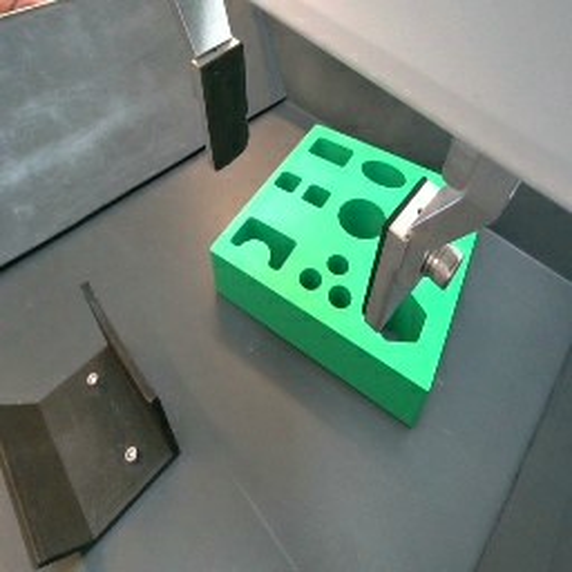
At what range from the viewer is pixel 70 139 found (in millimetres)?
454

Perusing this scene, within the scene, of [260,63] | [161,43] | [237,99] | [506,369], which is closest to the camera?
[237,99]

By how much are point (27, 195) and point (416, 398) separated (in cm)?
47.3

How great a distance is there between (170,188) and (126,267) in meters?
0.120

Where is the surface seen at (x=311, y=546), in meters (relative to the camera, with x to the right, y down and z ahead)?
(0.025, 0.150, 0.266)

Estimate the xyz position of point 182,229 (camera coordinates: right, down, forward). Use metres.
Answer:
(-0.127, -0.055, 0.453)

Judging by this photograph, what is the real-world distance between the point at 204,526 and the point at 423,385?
0.635ft

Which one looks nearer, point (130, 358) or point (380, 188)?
point (130, 358)

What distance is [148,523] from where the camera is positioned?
27.5 cm

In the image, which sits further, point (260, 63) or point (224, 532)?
point (260, 63)

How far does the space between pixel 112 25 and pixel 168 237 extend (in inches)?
10.12

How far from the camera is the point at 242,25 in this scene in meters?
0.594

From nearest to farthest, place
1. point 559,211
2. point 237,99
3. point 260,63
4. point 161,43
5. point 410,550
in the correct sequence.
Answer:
1. point 237,99
2. point 410,550
3. point 559,211
4. point 161,43
5. point 260,63

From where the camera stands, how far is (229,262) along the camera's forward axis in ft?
1.159

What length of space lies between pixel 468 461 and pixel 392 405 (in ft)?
0.234

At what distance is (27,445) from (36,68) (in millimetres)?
363

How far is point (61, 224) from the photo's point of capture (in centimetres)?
44.1

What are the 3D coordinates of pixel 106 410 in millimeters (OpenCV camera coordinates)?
(-158, 85, 316)

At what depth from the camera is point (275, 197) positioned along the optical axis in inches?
15.88

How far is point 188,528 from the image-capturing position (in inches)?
10.74

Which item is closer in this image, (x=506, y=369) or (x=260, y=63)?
(x=506, y=369)

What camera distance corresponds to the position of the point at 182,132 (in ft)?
1.727

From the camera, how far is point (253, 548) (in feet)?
0.870
